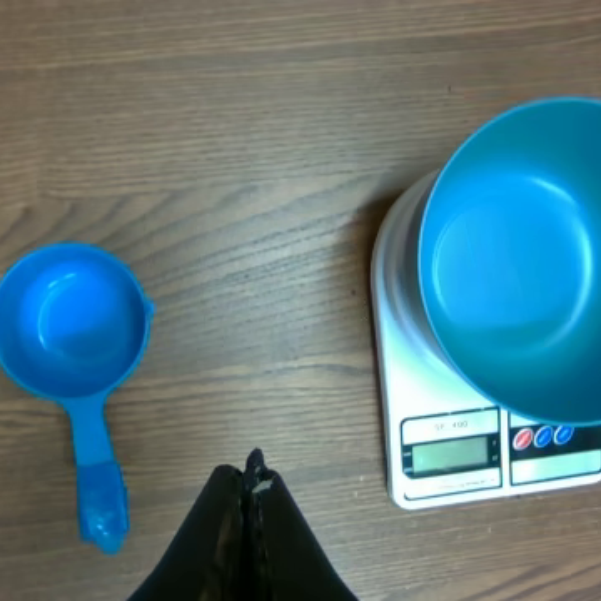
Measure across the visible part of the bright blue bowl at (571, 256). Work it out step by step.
Actual size ≈ 16.7 cm
Opposite edges: (572, 99), (572, 423)
Size in the image = 423 - 99 = 324 px
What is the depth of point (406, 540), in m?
0.365
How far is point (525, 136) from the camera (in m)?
0.299
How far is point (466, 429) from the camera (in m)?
0.351
